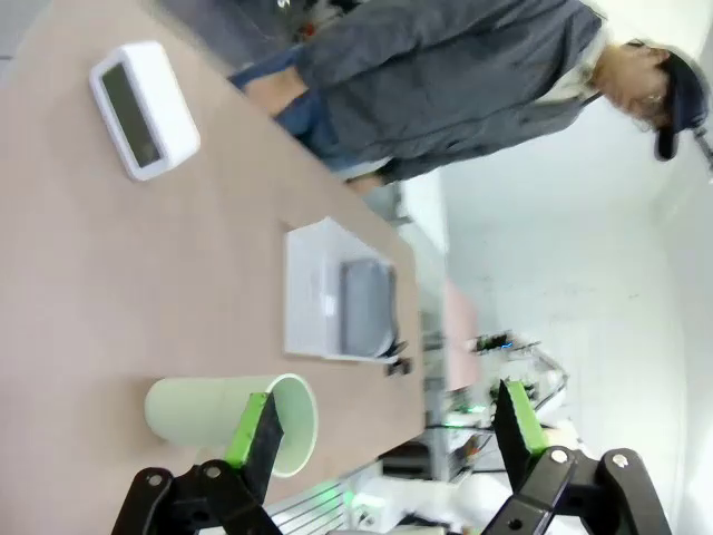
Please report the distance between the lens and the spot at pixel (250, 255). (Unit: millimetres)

~545 millimetres

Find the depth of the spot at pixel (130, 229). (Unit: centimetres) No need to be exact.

~37 centimetres

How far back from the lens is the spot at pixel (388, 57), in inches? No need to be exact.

~24 inches

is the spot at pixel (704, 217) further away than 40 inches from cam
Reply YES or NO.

YES

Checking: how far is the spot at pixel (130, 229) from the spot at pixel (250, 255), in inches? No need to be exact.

~8 inches

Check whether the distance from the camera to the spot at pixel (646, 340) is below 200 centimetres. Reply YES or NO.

NO

